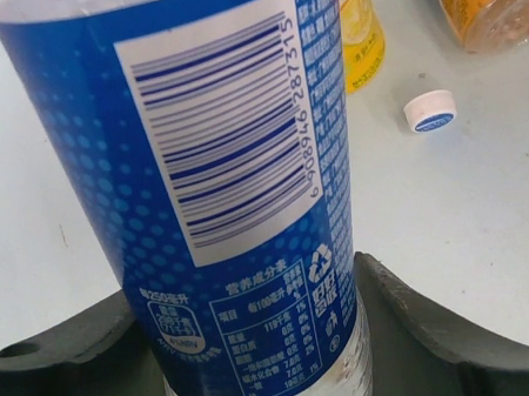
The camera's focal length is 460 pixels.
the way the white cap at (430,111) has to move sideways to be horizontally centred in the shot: left.
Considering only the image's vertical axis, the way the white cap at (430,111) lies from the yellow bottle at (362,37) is down.
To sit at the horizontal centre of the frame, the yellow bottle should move left.
